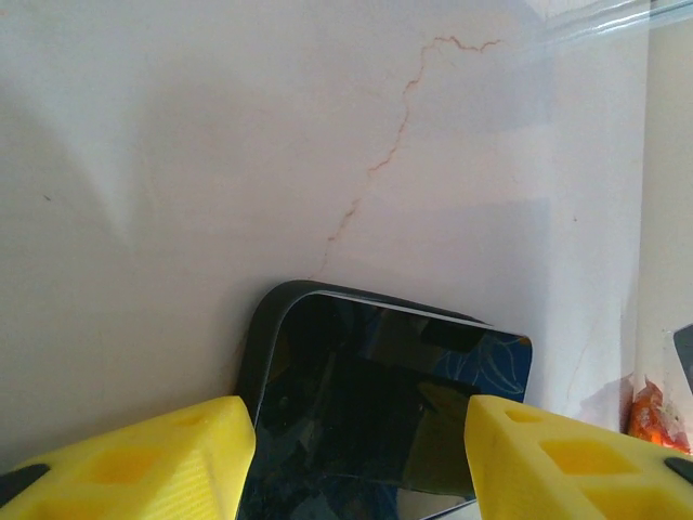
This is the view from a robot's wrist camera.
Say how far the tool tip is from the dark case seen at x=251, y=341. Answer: 0.030 meters.
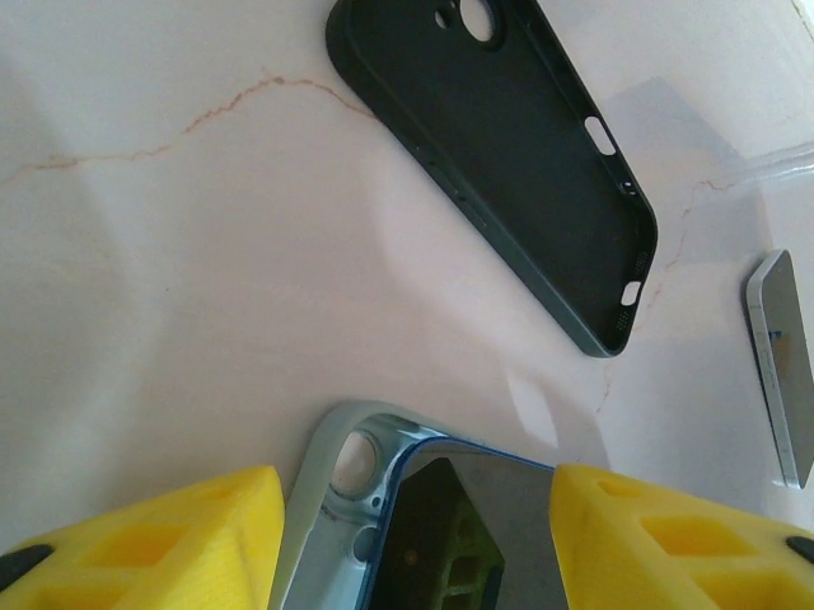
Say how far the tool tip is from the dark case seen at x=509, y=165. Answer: 0.108 meters.
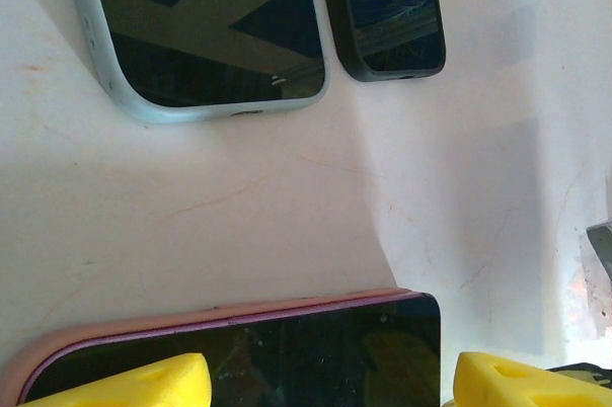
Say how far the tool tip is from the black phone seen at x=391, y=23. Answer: 0.145 meters.
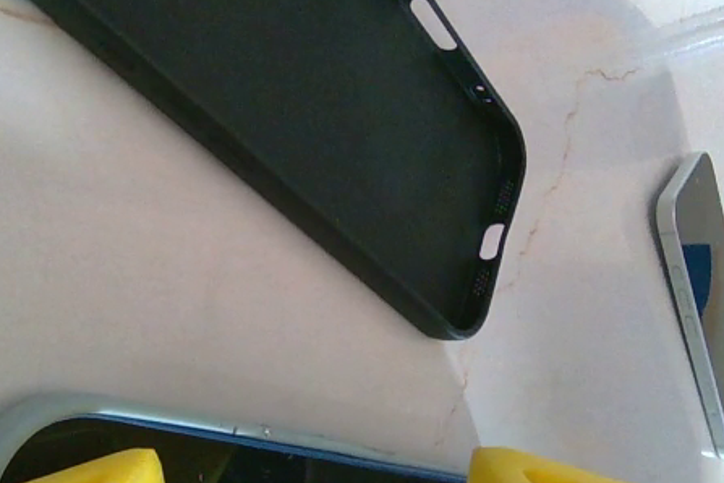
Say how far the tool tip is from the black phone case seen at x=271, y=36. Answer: 0.090 meters.
